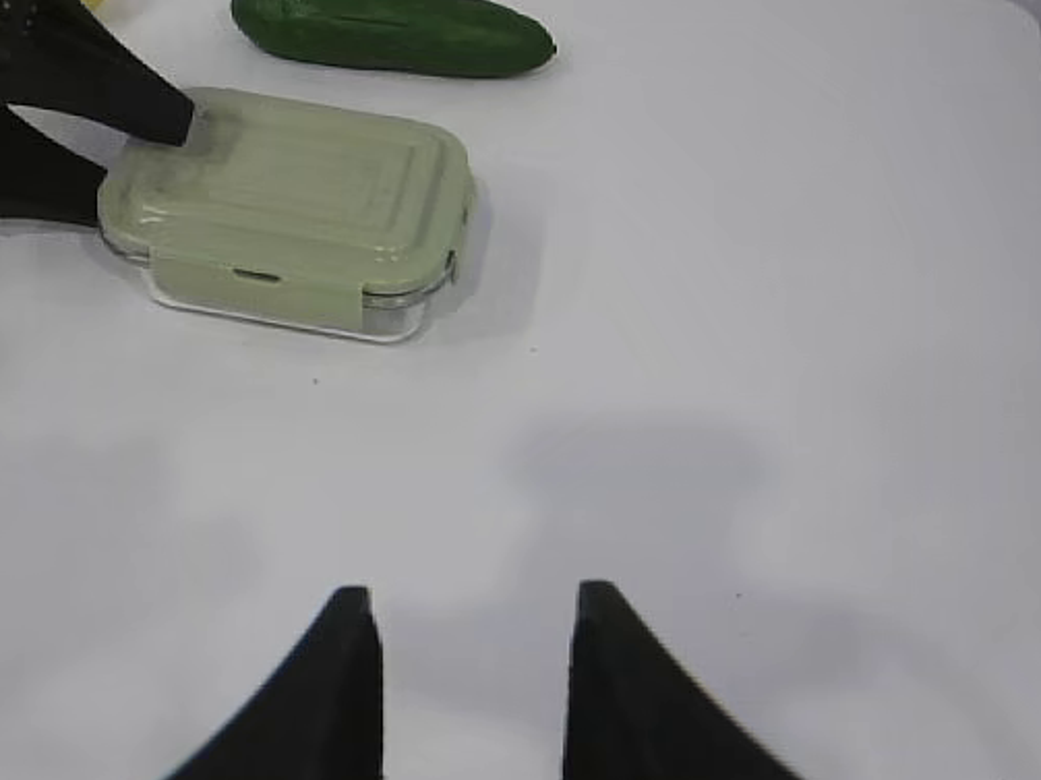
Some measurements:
- Before I pick it up, is the lunch box wider than 200 mm? Answer yes or no.
- no
- the depth at the lunch box? Measure in millimetres.
- 417 mm
- What's the physical length of the lunch box? Measure in millimetres.
- 150 mm
- Which of these two is further from the camera: the white table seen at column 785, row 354, the cucumber?
- the cucumber
